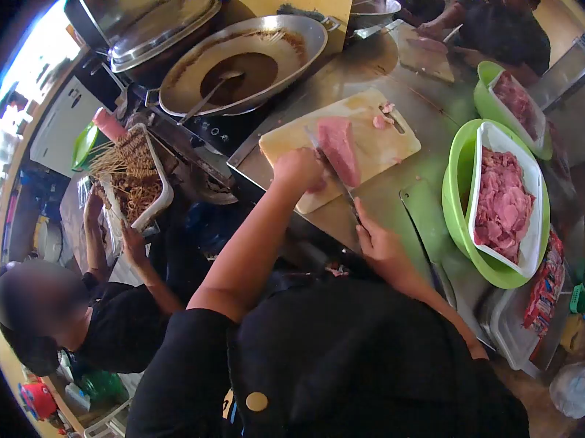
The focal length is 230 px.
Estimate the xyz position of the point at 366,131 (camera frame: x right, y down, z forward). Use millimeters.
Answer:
(158, -194, 449)

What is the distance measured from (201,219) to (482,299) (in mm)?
1049

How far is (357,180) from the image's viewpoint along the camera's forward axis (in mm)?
415

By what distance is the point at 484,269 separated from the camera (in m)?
0.272

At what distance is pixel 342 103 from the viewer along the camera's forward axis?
465mm

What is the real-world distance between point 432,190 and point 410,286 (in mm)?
247

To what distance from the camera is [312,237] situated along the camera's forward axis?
0.523 meters

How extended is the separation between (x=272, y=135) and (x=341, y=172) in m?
0.170

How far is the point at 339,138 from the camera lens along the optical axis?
0.408 m

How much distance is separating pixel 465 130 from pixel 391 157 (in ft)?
0.586

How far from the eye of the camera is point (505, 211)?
270mm

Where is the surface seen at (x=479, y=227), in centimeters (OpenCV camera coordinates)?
(33.1, 1.3, 29.9)

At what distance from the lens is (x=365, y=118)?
1.498 ft

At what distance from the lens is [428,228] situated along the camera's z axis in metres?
0.409

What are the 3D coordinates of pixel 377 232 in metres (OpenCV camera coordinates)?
(0.138, 0.021, 0.351)

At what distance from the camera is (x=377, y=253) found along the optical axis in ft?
1.115
